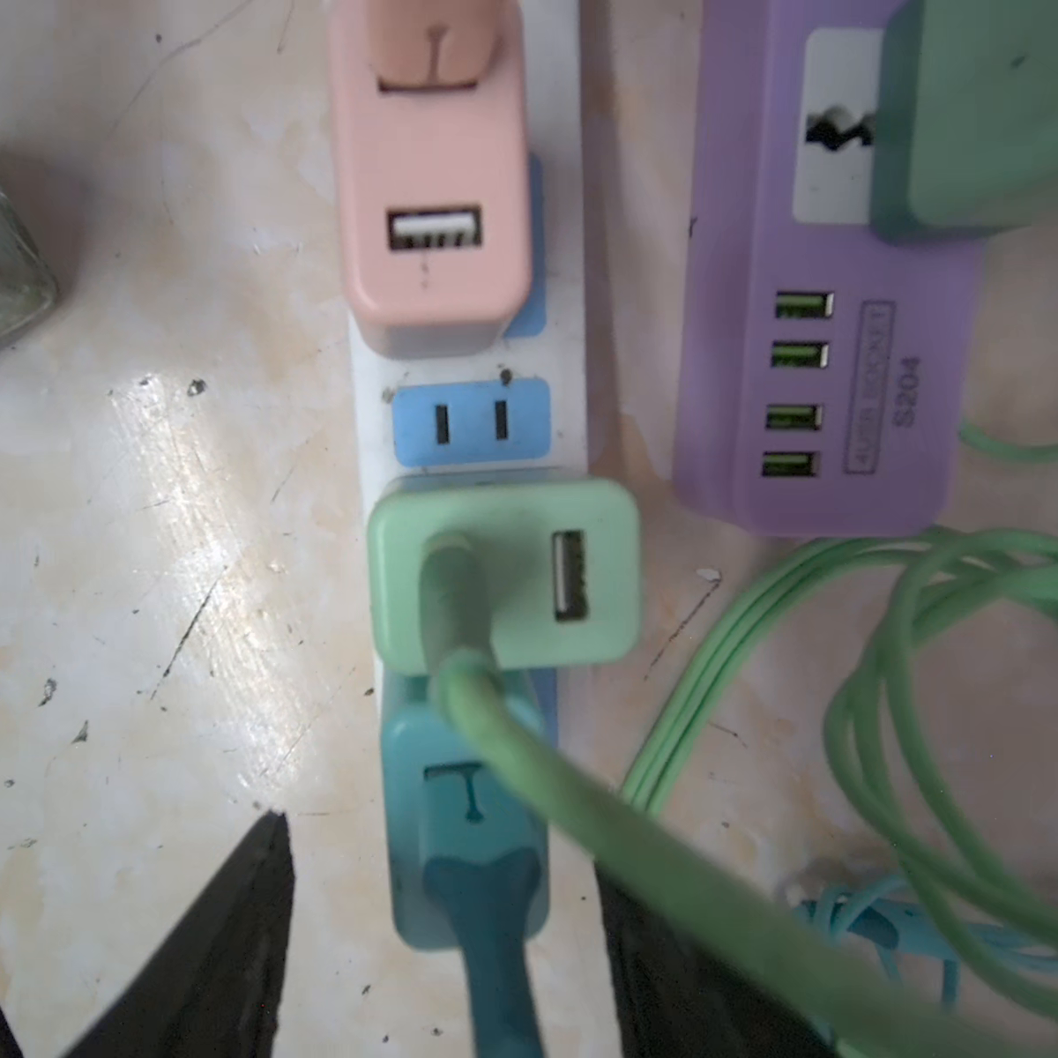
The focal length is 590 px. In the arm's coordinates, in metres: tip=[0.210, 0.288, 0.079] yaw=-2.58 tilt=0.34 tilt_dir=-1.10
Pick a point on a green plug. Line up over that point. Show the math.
Green plug: pixel (505, 571)
Where the gripper would land: (436, 841)
Gap right in the image ≈ 0.010 m
Gap up in the image ≈ 0.042 m
Image right, in the arm's axes = (cos(yaw), sin(yaw)) = (cos(-2.58), sin(-2.58)) = (-0.846, -0.533)
Image up, in the arm's axes = (-sin(yaw), cos(yaw)) = (0.533, -0.846)
Move = gap right × image right + gap up × image up = 0.010 × (-0.846, -0.533) + 0.042 × (0.533, -0.846) = (0.014, -0.041) m
New position = tip + move = (0.210, 0.288) + (0.014, -0.041) = (0.224, 0.247) m
Distance to move = √(0.014² + (-0.041)²) = 0.043 m
Lined up before the move (within 0.02 m)? 0.043 ≥ 0.02, so no
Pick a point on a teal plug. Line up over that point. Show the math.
Teal plug: pixel (468, 805)
Where the gripper would land: (436, 841)
Gap right in the image ≈ 0.004 m
Gap up in the image ≈ 0.015 m
Image right, in the arm's axes = (cos(yaw), sin(yaw)) = (cos(-2.58), sin(-2.58)) = (-0.846, -0.533)
Image up, in the arm's axes = (-sin(yaw), cos(yaw)) = (0.533, -0.846)
Move = gap right × image right + gap up × image up = 0.004 × (-0.846, -0.533) + 0.015 × (0.533, -0.846) = (0.005, -0.015) m
New position = tip + move = (0.210, 0.288) + (0.005, -0.015) = (0.215, 0.273) m
Distance to move = √(0.005² + (-0.015)²) = 0.016 m
Lined up before the move (within 0.02 m)? 0.016 < 0.02, so yes
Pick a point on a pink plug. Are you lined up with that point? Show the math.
Pink plug: pixel (433, 183)
Where the gripper would land: (436, 841)
Gap right in the image ≈ 0.000 m
Gap up in the image ≈ 0.091 m
Image right, in the arm's axes = (cos(yaw), sin(yaw)) = (cos(-2.58), sin(-2.58)) = (-0.846, -0.533)
Image up, in the arm's axes = (-sin(yaw), cos(yaw)) = (0.533, -0.846)
Move = gap right × image right + gap up × image up = 0.000 × (-0.846, -0.533) + 0.091 × (0.533, -0.846) = (0.049, -0.077) m
New position = tip + move = (0.210, 0.288) + (0.049, -0.077) = (0.259, 0.211) m
Distance to move = √(0.049² + (-0.077)²) = 0.091 m
Lined up (within 0.02 m)? 0.091 ≥ 0.02, so no
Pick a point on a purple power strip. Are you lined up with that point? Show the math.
Purple power strip: pixel (812, 413)
Where the gripper would land: (436, 841)
Gap right in the image ≈ 0.083 m
Gap up in the image ≈ 0.064 m
Image right, in the arm's axes = (cos(yaw), sin(yaw)) = (cos(-2.58), sin(-2.58)) = (-0.846, -0.533)
Image up, in the arm's axes = (-sin(yaw), cos(yaw)) = (0.533, -0.846)
Move = gap right × image right + gap up × image up = 0.083 × (-0.846, -0.533) + 0.064 × (0.533, -0.846) = (-0.036, -0.098) m
New position = tip + move = (0.210, 0.288) + (-0.036, -0.098) = (0.174, 0.190) m
Distance to move = √((-0.036)² + (-0.098)²) = 0.104 m
Lined up (within 0.02 m)? 0.104 ≥ 0.02, so no
